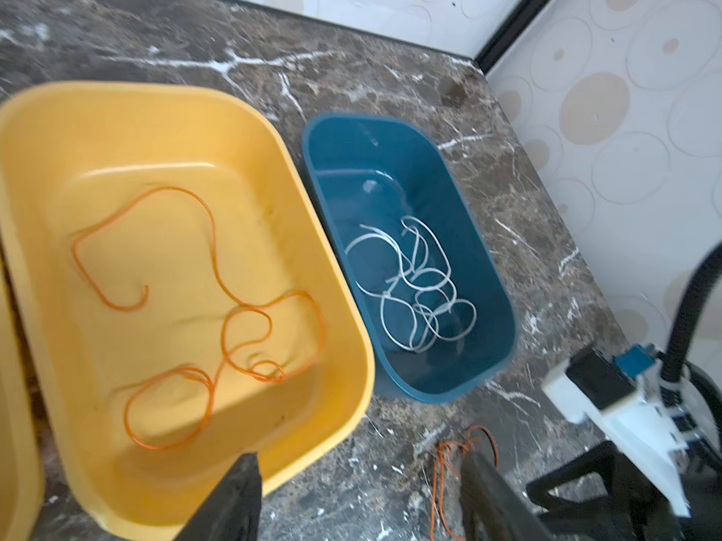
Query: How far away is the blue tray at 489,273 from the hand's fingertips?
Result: Approximately 0.270 metres.
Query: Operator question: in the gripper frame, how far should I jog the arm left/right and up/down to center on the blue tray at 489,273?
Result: 0.128 metres to the right; 0.053 metres down.
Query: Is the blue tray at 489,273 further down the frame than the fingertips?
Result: No.
